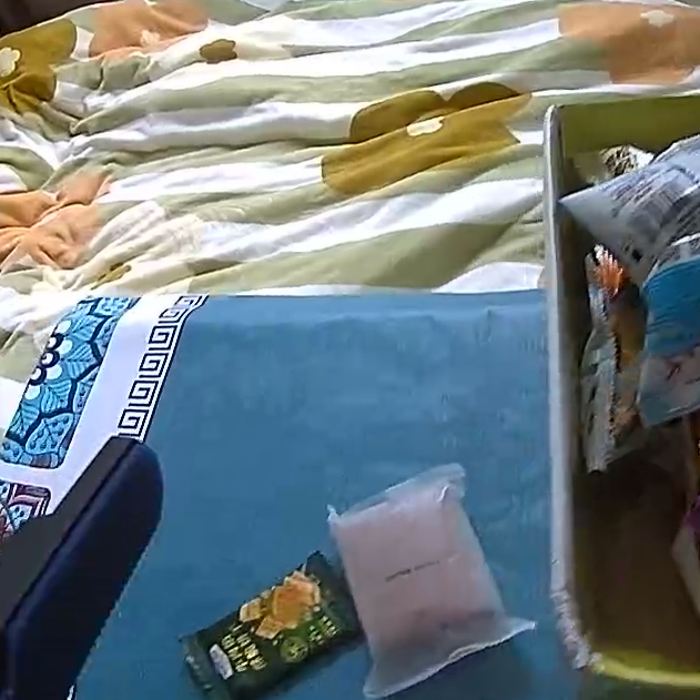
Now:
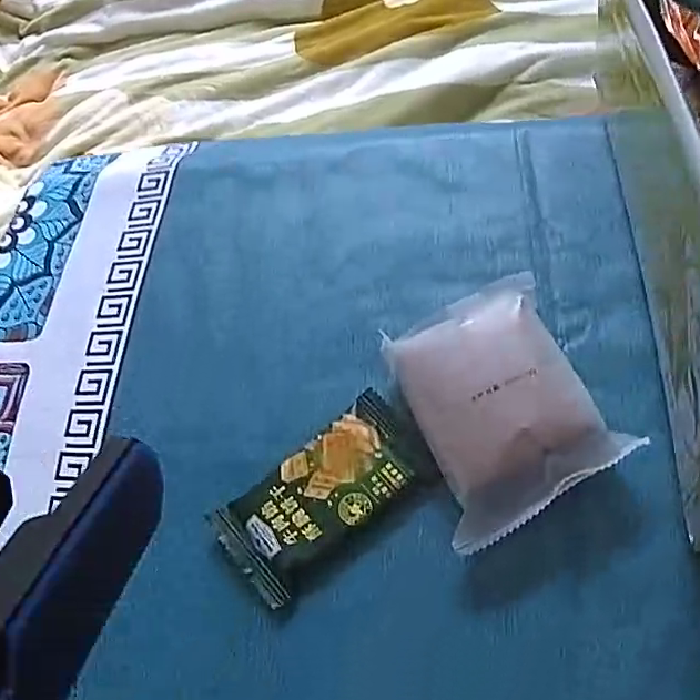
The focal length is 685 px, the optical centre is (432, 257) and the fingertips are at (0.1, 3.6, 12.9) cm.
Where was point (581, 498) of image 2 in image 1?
[478, 663]
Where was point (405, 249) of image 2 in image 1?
[369, 420]
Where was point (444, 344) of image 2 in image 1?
[375, 526]
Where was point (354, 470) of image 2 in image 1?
[296, 619]
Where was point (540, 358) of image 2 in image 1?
[451, 548]
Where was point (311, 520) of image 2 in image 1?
[259, 654]
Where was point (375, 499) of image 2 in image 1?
[311, 644]
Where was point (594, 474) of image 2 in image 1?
[484, 648]
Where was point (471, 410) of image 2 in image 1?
[387, 587]
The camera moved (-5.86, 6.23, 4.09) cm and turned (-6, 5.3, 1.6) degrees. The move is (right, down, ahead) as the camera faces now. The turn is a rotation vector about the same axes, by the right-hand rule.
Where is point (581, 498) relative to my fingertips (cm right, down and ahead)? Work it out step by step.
Match in image 1: (478, 663)
Lens distortion: significant, but it mostly cancels in the depth
Corrected for the turn = (478, 663) rotated by (6, -5.3, -1.6) degrees = (423, 570)
Shift in x = 423 - 581 = -158 px
Pixels from centre = 423 - 432 = -9 px
Depth = (focal length * move right - pixels from centre * move ahead) / shift = (685 * (-5.86) - (-9) * 4.09) / (-158) = (-4014.1 - (-36.81)) / (-158) = -3977.29 / (-158) = 25.2 cm
Right of the camera ≈ 5.8 cm
Down from the camera ≈ 9.4 cm
Offset = (right, down, depth) - fingertips = (5.8, 9.4, 25.2) - (0.1, 3.6, 12.9) = (5.7, 5.8, 12.3) cm
Between the fingers? no
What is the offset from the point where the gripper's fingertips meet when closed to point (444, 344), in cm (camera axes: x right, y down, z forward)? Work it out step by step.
Match in image 1: (375, 526)
Lens distortion: significant, but it mostly cancels in the depth
Corrected for the turn = (375, 526) rotated by (6, -5.3, -1.6) degrees = (320, 451)
Shift in x = 320 - 444 = -124 px
Pixels from centre = 320 - 432 = -112 px
Depth = (focal length * move right - pixels from centre * move ahead) / shift = (685 * (-5.86) - (-112) * 4.09) / (-124) = (-4014.1 - (-458.08)) / (-124) = -3556.02 / (-124) = 28.7 cm
Right of the camera = (x - centre x) * depth / focal length = (444 - 432) * 28.7 / 685 = 0.5 cm
Down from the camera = (y - centre y) * depth / focal length = (344 - 257) * 28.7 / 685 = 3.6 cm
Offset = (right, down, depth) - fingertips = (0.5, 3.6, 28.7) - (0.1, 3.6, 12.9) = (0.4, 0.0, 15.8) cm
Between the fingers? no
